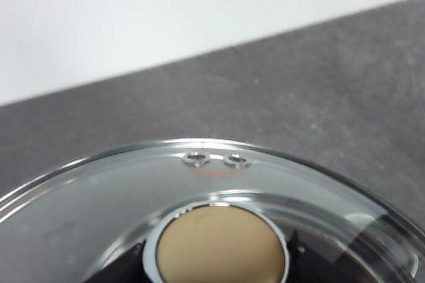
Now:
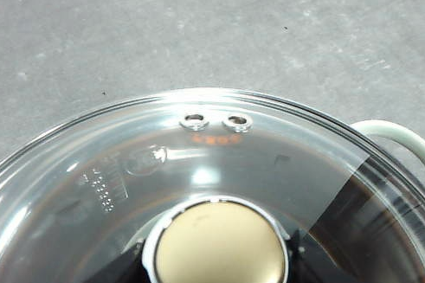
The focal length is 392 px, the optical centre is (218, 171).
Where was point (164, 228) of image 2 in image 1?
moved
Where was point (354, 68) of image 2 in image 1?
[354, 169]
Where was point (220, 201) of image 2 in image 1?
moved
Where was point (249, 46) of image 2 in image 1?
hidden
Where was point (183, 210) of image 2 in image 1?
moved
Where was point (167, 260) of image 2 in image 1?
moved
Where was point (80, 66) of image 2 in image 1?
hidden
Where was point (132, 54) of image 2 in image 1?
hidden
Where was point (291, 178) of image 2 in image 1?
hidden
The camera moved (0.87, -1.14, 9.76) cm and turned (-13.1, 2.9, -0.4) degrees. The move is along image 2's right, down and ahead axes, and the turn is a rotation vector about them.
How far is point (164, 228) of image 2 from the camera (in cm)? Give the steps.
In image 1: it moved, so can't triangulate
Depth by eye ~ 11.2 cm
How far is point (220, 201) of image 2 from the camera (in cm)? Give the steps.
In image 1: it moved, so can't triangulate
Depth by eye ~ 11.6 cm
